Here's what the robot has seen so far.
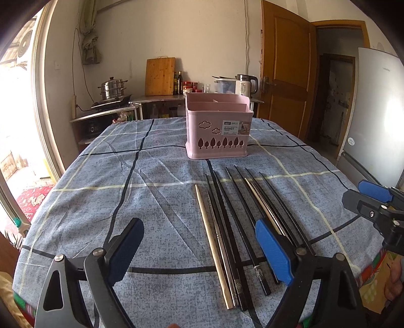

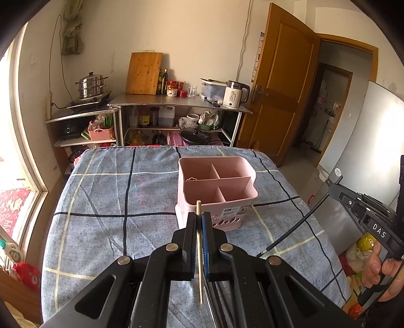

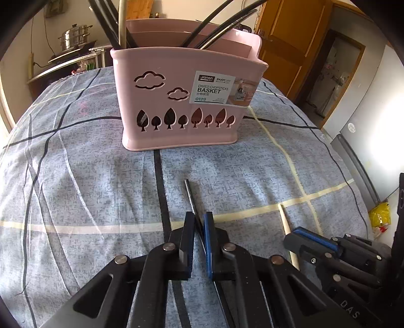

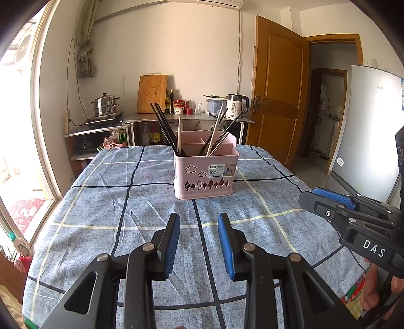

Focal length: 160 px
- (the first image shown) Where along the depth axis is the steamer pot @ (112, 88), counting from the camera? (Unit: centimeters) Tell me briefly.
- It's 110.5 cm away.
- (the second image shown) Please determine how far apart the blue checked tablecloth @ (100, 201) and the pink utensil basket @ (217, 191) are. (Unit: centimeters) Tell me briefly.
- Just about 28.9 cm.
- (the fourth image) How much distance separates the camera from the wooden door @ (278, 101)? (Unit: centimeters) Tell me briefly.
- It's roughly 138.3 cm from the lens.
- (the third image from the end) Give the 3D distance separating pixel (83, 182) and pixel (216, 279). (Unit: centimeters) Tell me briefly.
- Approximately 46.7 cm.
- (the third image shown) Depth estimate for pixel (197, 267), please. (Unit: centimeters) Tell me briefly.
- The camera is 10.5 cm from pixel (197, 267).
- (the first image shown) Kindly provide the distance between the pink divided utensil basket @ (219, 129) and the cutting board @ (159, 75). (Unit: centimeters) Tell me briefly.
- I'd say 147.7 cm.
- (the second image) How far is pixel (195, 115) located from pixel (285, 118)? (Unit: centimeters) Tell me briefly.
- roughly 102.4 cm
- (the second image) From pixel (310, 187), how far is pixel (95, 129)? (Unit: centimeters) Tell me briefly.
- roughly 265.8 cm
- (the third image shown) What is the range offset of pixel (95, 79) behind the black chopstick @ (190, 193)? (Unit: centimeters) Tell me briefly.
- 11.9 cm more distance.
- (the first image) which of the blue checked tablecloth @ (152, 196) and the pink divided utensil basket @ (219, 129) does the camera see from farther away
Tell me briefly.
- The pink divided utensil basket, by depth.
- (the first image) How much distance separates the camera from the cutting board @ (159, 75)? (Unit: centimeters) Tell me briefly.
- The camera is 134.6 cm from the cutting board @ (159, 75).
